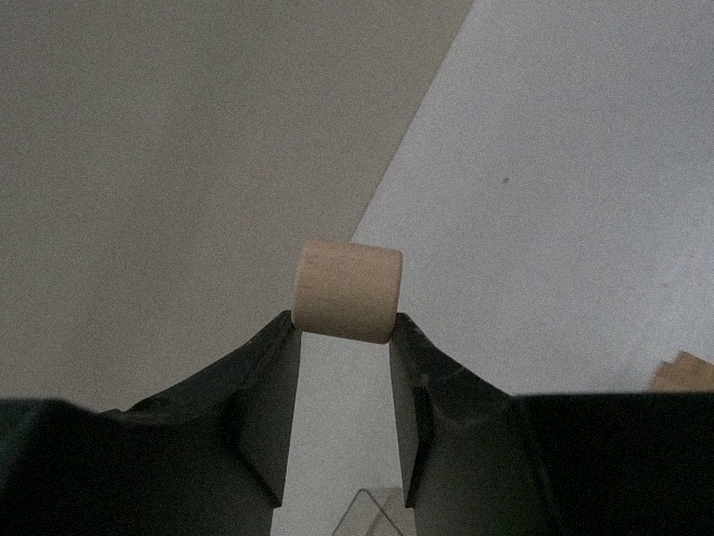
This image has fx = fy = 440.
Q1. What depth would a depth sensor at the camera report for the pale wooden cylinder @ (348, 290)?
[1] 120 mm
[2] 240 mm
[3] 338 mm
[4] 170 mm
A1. 1

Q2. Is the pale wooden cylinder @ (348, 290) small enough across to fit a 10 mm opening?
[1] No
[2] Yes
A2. 1

